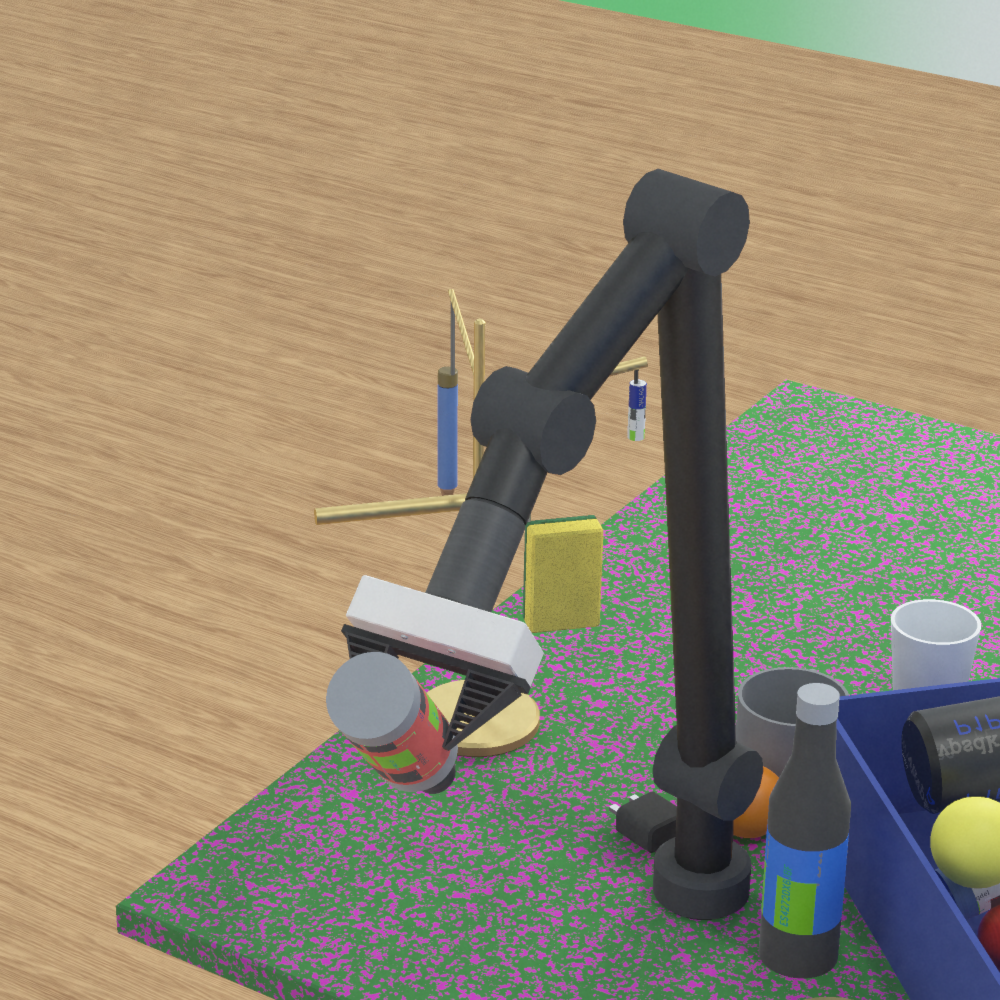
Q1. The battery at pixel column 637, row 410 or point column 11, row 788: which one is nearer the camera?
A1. The battery at pixel column 637, row 410, by the look of it.

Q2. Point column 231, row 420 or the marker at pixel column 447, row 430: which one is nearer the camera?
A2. The marker at pixel column 447, row 430, by the look of it.

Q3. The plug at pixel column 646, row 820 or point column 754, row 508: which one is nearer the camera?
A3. The plug at pixel column 646, row 820, by the look of it.

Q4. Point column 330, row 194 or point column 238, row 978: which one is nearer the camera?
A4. Point column 238, row 978, by the look of it.

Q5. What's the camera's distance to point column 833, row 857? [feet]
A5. Roughly 6.4 feet from the viewpoint.

